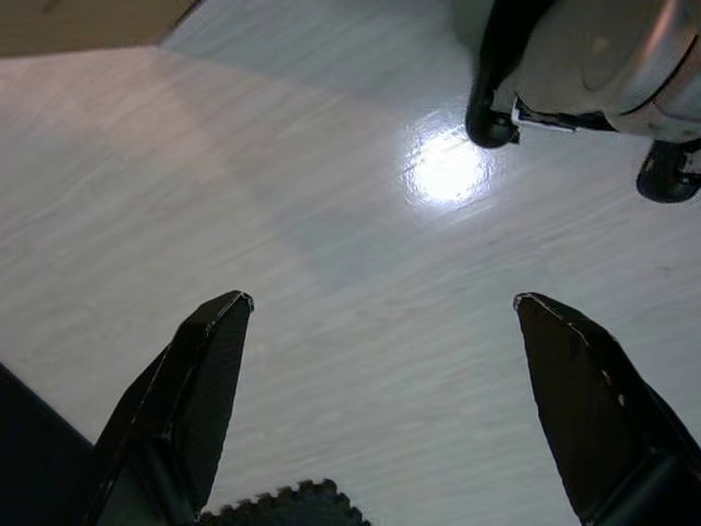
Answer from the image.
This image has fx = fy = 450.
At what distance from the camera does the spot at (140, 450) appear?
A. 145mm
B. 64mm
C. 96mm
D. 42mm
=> B
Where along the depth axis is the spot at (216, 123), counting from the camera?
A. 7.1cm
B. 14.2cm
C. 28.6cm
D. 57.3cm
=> D
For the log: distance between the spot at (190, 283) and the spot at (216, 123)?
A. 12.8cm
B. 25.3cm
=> B
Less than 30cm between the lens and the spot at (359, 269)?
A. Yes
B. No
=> B
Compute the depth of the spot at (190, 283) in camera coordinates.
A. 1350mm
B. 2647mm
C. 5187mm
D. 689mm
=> D
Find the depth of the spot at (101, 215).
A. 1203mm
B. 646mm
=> B
